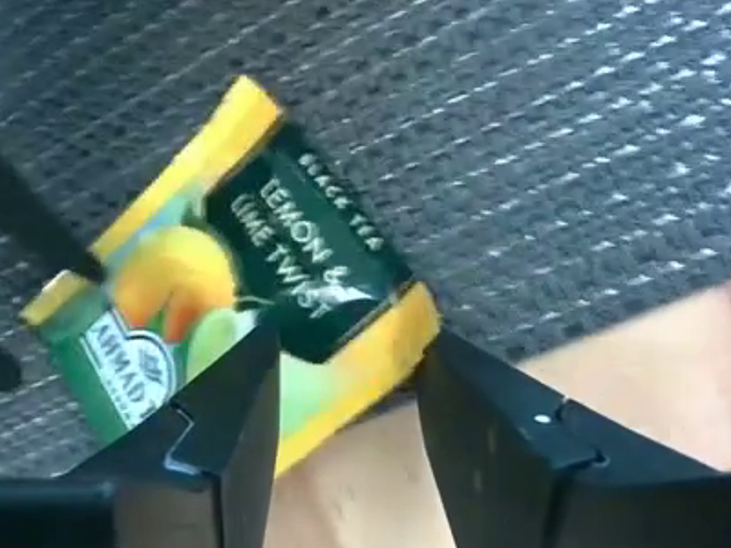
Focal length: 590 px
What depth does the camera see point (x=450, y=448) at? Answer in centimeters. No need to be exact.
I'd estimate 9 centimeters.
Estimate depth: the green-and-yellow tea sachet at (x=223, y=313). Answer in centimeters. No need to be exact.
12 centimeters, roughly.
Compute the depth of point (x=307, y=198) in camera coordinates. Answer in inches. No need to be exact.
Roughly 5 inches from the viewpoint.
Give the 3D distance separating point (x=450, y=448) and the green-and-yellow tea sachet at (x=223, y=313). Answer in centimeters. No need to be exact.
That's roughly 5 centimeters.
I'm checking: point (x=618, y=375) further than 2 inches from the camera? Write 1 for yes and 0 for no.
1
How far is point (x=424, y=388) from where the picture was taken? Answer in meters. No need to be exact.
Maybe 0.10 meters.
